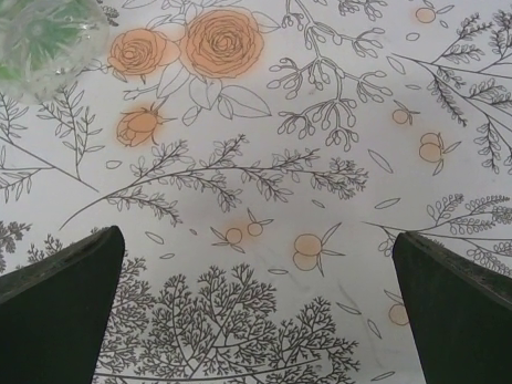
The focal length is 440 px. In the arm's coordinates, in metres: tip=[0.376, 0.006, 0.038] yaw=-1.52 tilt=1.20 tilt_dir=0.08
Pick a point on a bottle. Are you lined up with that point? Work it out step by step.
Bottle: at (6, 6)
Going straight down, the gripper lands at: (262, 254)
Gap right in the image ≈ -0.093 m
Gap up in the image ≈ 0.085 m
Image right, in the arm's axes = (cos(yaw), sin(yaw)) = (cos(-1.52), sin(-1.52)) = (0.051, -0.999)
Image up, in the arm's axes = (-sin(yaw), cos(yaw)) = (0.999, 0.051)
Move = gap right × image right + gap up × image up = -0.093 × (0.051, -0.999) + 0.085 × (0.999, 0.051) = (0.080, 0.097) m
Goal = tip + move = (0.376, 0.006) + (0.080, 0.097) = (0.456, 0.103) m
Distance to move = √(0.080² + 0.097²) = 0.126 m
Lined up (within 0.02 m)? 0.126 ≥ 0.02, so no
